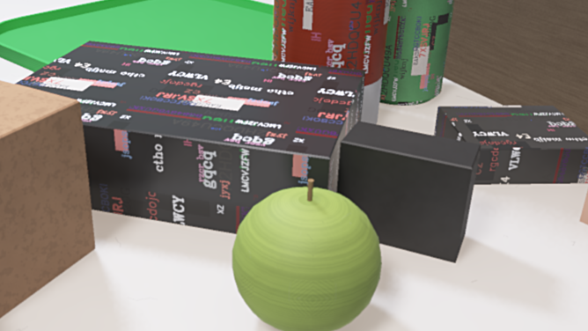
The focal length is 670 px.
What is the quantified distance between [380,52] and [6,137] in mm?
296

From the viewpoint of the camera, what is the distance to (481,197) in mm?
443

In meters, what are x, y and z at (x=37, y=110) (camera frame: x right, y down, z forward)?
(-0.123, -0.026, 0.316)

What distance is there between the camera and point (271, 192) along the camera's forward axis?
0.373 meters

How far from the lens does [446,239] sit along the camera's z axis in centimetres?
37.1

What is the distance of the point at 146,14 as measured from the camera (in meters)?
0.799

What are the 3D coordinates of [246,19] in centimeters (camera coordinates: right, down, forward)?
(-5.7, -17.4, 79.3)

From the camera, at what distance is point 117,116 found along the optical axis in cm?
39.1

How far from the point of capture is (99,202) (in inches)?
15.88

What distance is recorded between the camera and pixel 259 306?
0.297 metres

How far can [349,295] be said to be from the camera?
29.0 cm

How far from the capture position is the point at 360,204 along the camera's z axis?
38.3 centimetres

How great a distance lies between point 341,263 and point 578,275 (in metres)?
0.161

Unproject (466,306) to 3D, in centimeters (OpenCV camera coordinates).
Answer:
(8.7, 7.1, 34.4)
